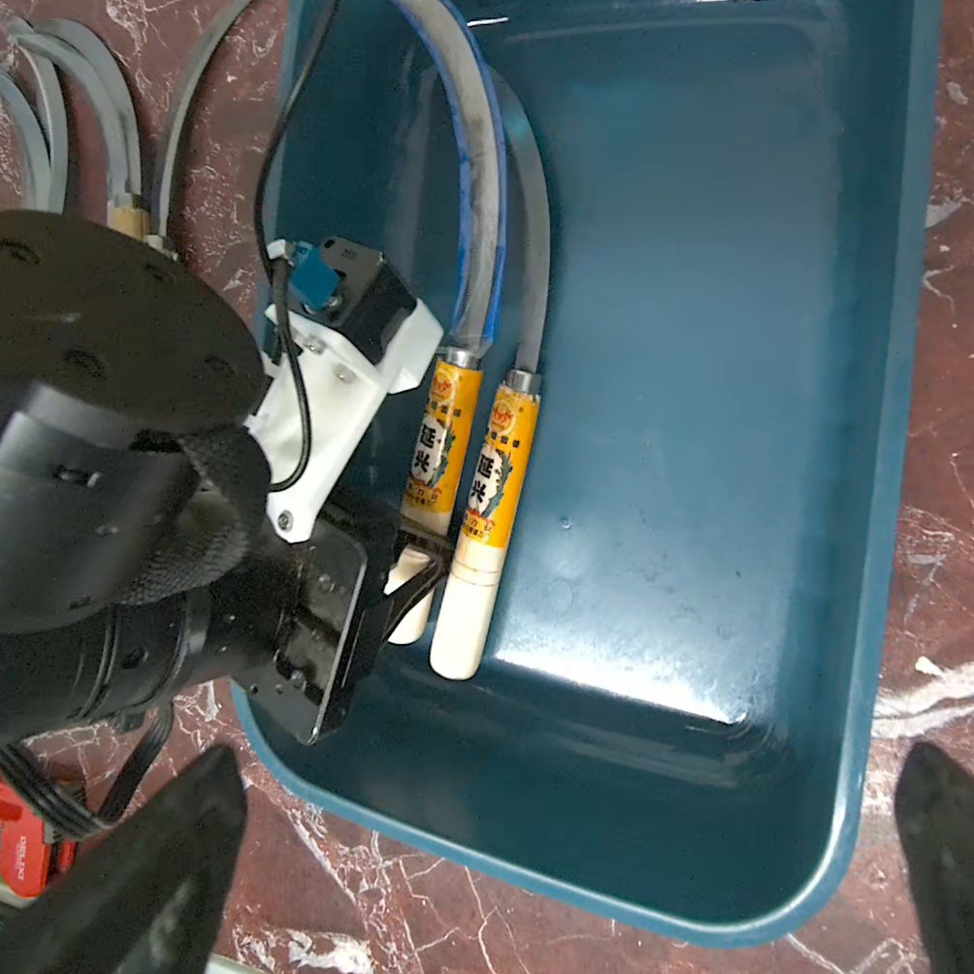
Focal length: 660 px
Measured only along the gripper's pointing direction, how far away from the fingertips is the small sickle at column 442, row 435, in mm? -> 196 millimeters
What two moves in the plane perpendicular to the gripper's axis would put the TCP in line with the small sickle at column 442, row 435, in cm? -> left by 5.7 centimeters / down by 5.5 centimeters
